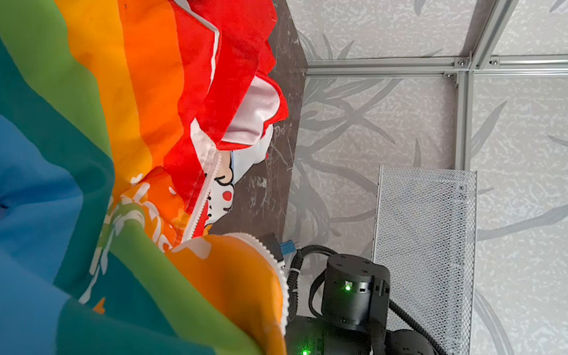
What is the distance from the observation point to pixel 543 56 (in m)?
0.789

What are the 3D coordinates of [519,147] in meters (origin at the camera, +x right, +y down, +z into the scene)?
(0.507, -0.060, 0.785)

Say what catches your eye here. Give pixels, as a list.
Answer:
- jacket [139,218]

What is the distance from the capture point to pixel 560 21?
69.2 centimetres

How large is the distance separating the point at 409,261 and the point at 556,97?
462mm

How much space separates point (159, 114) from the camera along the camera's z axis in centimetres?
26.0

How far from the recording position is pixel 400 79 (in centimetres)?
88.3

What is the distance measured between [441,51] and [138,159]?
2.560 feet

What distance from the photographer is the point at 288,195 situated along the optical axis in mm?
811

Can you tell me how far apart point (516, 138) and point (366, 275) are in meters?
0.624

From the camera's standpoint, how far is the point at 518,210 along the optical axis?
2.490 feet

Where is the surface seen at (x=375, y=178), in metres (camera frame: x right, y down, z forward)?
(0.216, 0.004, 0.849)

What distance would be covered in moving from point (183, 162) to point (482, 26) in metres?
0.701

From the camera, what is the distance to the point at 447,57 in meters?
0.837

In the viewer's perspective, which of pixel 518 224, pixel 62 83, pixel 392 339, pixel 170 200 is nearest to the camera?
pixel 62 83

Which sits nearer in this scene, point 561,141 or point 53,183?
point 53,183

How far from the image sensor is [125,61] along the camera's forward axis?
22.9 cm

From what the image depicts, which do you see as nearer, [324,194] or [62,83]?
[62,83]
